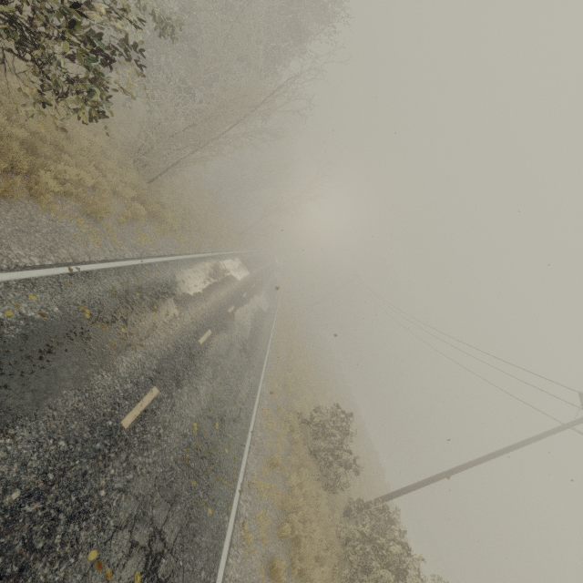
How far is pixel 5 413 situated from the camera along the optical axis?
13.8 ft

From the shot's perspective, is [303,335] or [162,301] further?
[303,335]

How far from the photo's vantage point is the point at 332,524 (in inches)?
481

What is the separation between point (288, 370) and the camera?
21.0 m

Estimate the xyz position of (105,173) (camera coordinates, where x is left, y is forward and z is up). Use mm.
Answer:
(8103, 12680, 5131)

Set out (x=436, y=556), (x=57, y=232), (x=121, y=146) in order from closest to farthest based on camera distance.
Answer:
1. (x=57, y=232)
2. (x=121, y=146)
3. (x=436, y=556)

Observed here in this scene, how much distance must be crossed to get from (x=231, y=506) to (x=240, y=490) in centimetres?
76

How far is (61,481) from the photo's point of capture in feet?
14.2

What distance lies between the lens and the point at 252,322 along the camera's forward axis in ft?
61.8

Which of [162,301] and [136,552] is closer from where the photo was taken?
[136,552]

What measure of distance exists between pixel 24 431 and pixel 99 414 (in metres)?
1.28

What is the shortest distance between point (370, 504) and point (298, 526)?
18.7 ft

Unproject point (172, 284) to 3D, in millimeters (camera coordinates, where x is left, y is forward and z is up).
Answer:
(4766, 11688, 274)

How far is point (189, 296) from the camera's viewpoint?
40.8ft

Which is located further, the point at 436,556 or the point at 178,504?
the point at 436,556

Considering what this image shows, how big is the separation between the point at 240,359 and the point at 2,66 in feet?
45.0

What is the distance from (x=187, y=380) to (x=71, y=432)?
3.84 m

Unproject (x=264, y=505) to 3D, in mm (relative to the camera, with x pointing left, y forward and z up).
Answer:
(828, 8977, -6578)

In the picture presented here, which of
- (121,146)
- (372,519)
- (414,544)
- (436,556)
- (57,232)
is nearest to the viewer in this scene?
(57,232)

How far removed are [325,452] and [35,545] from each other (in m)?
12.8

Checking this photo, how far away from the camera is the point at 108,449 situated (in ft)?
17.2

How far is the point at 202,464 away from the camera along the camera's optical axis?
725 cm
